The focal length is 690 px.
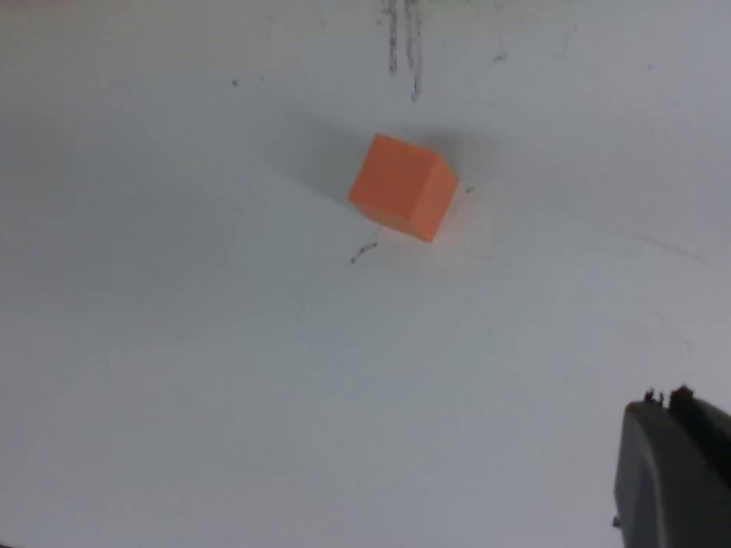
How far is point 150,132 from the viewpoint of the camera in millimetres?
438

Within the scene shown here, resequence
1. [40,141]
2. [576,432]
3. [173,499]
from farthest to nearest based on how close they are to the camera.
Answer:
1. [40,141]
2. [173,499]
3. [576,432]

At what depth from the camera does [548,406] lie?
30.1 centimetres

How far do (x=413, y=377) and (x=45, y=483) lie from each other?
22.7 centimetres

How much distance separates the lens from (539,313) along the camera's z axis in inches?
12.39

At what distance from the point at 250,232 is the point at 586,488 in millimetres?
220

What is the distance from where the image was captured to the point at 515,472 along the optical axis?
0.300m

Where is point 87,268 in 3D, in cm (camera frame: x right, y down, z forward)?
(-16.9, -0.3, 43.0)

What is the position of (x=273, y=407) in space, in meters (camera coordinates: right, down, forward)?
(-0.047, 0.069, 0.356)

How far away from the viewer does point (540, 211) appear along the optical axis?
330 millimetres

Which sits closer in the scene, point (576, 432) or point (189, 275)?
point (576, 432)

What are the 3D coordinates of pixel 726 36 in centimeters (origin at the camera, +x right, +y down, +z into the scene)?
(16.7, -11.0, 31.8)

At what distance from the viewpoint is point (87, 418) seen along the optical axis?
1.315 ft

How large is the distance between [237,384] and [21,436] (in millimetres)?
147

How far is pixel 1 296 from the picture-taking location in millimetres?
452

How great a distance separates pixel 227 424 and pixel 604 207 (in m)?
0.219

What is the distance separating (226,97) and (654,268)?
0.264m

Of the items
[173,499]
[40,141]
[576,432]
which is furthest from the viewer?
[40,141]

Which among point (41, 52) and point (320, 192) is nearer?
point (320, 192)

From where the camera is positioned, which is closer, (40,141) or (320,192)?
(320,192)

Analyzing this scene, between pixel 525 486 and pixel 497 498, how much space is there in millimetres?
14

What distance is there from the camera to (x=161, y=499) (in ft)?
1.205

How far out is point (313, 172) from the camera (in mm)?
384
